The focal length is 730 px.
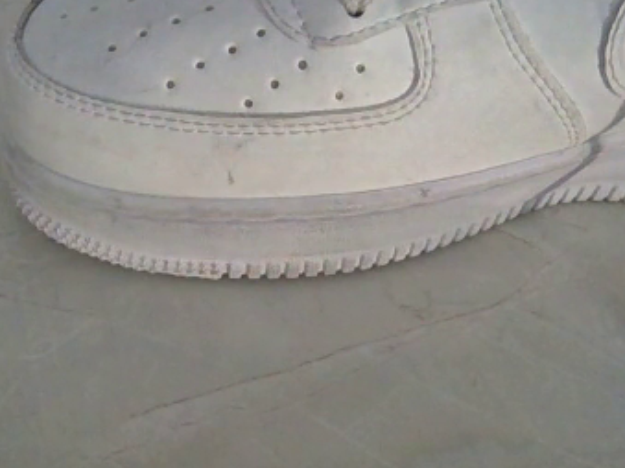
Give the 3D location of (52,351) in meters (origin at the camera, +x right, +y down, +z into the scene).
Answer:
(-0.062, 0.028, 0.167)

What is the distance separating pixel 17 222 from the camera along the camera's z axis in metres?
0.190

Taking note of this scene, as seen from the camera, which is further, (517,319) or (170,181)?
(517,319)

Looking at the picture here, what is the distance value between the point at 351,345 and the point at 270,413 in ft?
0.089

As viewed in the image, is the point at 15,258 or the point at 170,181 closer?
the point at 170,181

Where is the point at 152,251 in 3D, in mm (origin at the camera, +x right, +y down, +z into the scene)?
(-40, 4, 178)

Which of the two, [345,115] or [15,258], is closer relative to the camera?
[345,115]

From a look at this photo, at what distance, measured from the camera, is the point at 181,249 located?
0.580ft

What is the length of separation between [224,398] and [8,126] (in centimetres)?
8.3

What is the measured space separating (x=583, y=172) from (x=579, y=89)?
3.9cm

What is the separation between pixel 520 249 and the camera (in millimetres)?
205

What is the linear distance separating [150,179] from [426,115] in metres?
0.063

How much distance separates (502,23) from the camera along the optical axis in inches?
6.10

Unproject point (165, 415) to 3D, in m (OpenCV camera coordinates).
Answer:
(-0.033, 0.041, 0.161)

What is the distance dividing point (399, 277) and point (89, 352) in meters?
0.081

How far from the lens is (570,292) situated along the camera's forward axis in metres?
0.198

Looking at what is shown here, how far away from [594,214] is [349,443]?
0.104 metres

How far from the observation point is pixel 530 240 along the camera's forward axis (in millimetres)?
207

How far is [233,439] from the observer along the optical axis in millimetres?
160

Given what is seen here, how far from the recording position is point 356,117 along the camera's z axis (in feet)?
0.517

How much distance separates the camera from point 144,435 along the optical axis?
15.8 centimetres
